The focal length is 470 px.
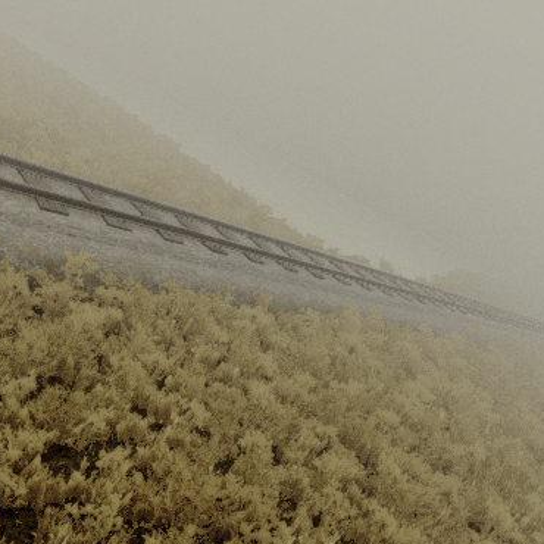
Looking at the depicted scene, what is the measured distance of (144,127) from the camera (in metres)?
28.9

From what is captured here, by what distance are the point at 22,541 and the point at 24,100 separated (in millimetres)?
18607

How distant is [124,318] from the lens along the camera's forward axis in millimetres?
7424

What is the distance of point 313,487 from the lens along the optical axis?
555cm

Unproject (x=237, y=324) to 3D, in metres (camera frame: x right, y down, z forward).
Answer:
(-0.63, 1.01, 8.75)

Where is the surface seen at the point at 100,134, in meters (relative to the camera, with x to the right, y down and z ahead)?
(-6.52, -5.11, 19.36)

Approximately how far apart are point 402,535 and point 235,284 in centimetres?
654

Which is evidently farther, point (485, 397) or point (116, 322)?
point (485, 397)

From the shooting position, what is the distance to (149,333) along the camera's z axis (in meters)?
7.18

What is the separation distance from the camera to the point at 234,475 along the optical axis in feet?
16.5

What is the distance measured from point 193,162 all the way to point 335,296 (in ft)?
45.5

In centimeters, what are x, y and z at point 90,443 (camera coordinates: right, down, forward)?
(-198, 188, 501)

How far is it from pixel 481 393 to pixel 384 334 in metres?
2.95

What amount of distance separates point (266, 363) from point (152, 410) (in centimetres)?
234

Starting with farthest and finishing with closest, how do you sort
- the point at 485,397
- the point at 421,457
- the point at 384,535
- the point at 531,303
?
the point at 531,303 > the point at 485,397 > the point at 421,457 > the point at 384,535

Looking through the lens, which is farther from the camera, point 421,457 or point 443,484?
point 421,457

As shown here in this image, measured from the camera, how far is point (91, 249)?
8604 millimetres

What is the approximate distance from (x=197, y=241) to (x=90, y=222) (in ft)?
8.97

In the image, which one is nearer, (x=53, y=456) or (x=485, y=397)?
(x=53, y=456)

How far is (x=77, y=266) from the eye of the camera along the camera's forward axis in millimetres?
7610

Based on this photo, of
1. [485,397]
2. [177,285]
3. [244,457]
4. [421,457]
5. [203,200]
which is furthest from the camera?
[203,200]

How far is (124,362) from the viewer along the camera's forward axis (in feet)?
18.9
